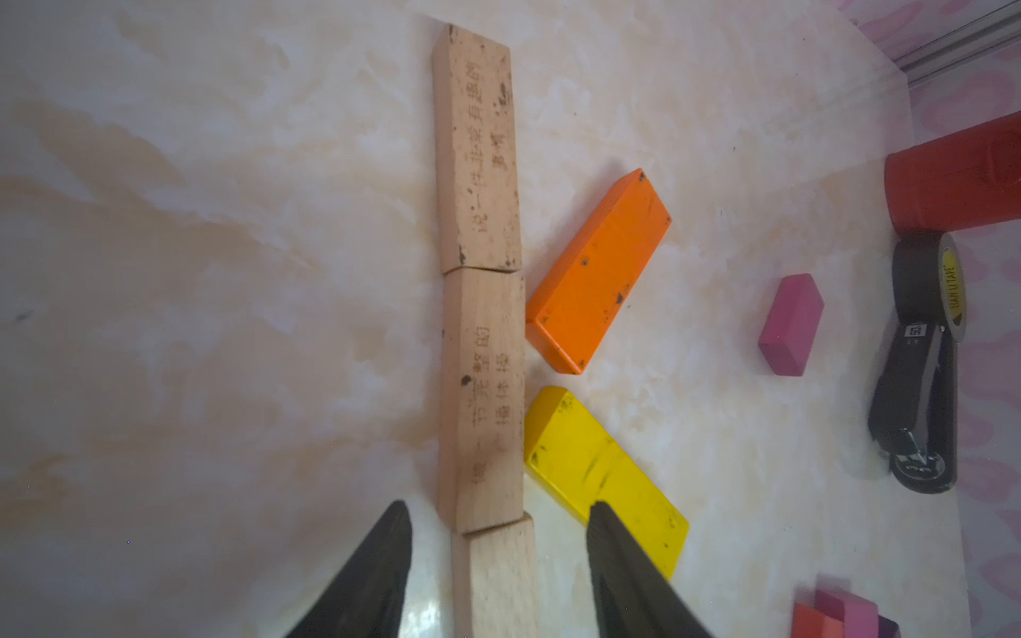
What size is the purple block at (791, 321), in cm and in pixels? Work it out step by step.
Actual span: about 6.6 cm
Opposite edges: (775, 374), (806, 273)
Apparent span = sqrt((806 - 775)^2 + (374 - 273)^2) = 106 px
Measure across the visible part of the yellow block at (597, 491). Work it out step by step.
Actual span: about 3.1 cm
Opposite edges: (573, 514), (631, 460)
Apparent span = sqrt((631 - 573)^2 + (514 - 460)^2) = 79 px
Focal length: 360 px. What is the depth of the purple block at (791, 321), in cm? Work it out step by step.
Depth = focal length * actual span / apparent span = 360 * 6.6 / 106 = 22.4 cm
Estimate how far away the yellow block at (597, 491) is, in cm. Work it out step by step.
Depth = focal length * actual span / apparent span = 360 * 3.1 / 79 = 14.1 cm
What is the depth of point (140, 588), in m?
0.081
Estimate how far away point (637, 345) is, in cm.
16.9
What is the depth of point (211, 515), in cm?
8.9
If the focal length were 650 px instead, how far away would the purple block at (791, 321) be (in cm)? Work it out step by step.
Depth = focal length * actual span / apparent span = 650 * 6.6 / 106 = 40.5 cm
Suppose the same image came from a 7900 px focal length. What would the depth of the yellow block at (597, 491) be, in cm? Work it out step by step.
Depth = focal length * actual span / apparent span = 7900 * 3.1 / 79 = 310.0 cm
